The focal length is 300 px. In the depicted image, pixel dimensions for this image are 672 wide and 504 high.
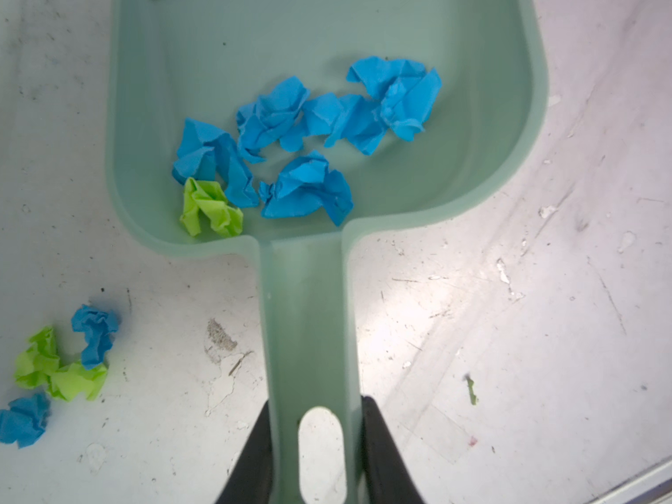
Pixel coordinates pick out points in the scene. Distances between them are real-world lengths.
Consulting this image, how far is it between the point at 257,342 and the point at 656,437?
0.21 metres

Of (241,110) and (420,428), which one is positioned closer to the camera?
(241,110)

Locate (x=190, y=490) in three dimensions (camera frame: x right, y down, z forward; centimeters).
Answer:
(-8.5, 12.9, 17.2)

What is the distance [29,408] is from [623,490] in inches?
12.79

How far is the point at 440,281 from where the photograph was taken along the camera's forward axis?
153 millimetres

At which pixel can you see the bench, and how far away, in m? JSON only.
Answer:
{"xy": [547, 307], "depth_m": 0.156}

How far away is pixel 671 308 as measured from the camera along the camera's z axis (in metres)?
0.16

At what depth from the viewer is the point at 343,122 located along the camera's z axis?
0.425 ft

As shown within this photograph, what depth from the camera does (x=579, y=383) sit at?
0.534ft

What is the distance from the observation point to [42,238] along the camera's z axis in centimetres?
14.8

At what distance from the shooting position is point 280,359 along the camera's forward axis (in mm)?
77

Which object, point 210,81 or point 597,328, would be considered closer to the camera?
point 210,81

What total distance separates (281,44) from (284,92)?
0.03m

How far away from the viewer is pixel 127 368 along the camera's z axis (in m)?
0.16

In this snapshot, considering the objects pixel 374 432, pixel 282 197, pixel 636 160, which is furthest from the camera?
pixel 636 160

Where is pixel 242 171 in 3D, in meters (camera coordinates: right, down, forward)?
(-0.041, -0.033, 0.128)

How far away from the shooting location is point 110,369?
0.523 feet

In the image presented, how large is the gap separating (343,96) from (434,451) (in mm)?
177

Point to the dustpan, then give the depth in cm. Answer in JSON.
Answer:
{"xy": [226, 54], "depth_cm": 13.6}
